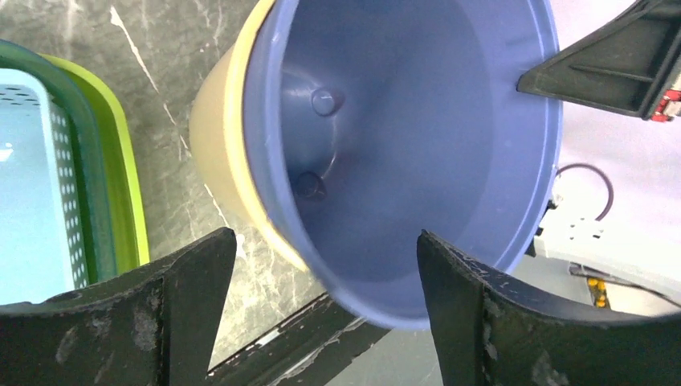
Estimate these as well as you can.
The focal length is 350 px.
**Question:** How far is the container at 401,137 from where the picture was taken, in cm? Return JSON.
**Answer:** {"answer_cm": 33.6}

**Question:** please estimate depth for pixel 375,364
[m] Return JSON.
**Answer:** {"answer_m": 0.543}

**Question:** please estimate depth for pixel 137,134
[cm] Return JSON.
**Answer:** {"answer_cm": 39.5}

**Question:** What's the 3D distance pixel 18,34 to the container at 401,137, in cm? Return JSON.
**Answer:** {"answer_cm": 39.9}

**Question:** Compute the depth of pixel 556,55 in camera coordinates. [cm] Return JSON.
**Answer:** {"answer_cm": 24.8}

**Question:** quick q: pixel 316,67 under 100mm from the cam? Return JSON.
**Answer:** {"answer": false}

